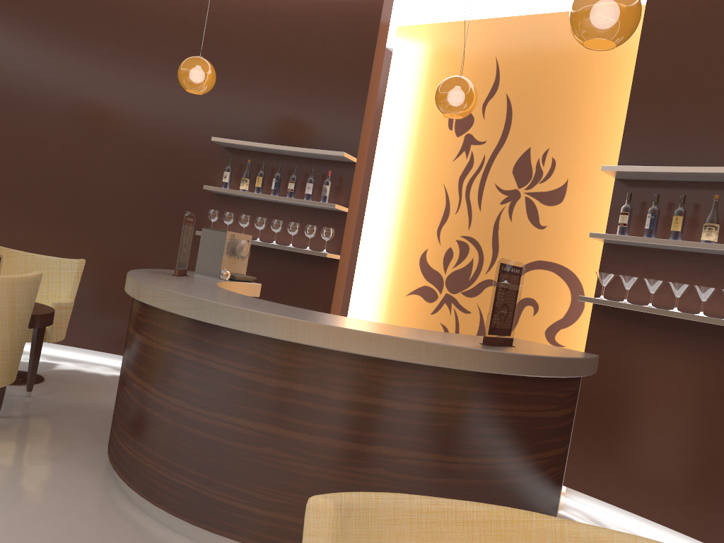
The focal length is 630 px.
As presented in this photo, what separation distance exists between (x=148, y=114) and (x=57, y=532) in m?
4.30

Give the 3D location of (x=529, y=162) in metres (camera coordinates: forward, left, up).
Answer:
(5.45, -1.45, 0.94)

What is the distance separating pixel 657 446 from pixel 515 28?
12.2 ft

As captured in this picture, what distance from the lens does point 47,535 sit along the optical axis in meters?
2.69

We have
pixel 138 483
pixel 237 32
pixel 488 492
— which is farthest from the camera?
pixel 237 32

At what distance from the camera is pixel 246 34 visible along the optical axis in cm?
592

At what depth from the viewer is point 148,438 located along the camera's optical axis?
3033 mm

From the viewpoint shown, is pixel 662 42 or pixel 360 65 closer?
pixel 662 42

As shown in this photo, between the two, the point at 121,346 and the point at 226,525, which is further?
the point at 121,346

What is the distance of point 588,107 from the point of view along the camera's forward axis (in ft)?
17.1

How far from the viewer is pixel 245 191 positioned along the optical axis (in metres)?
5.73

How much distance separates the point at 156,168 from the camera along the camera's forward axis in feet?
19.8

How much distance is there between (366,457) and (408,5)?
4.72m

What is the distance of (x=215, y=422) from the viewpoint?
2804 millimetres

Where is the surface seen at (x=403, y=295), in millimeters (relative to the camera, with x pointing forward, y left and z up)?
(6049, -399, -228)

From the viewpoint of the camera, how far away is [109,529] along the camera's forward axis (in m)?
2.83

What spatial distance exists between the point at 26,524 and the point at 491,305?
7.50 feet

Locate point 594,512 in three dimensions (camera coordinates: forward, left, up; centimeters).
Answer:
(418, -155, -161)

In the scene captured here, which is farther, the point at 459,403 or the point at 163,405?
the point at 163,405

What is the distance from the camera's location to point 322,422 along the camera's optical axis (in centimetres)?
268

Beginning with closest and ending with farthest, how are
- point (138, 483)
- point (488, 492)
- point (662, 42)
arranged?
point (488, 492)
point (138, 483)
point (662, 42)

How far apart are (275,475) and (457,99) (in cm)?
277

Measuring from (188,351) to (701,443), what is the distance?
9.93ft
